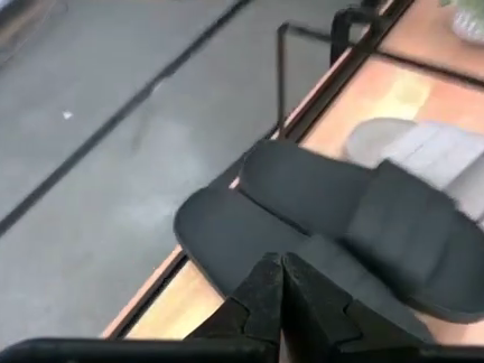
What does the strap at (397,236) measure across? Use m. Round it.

0.07 m

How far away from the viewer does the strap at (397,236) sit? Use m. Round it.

0.27 m

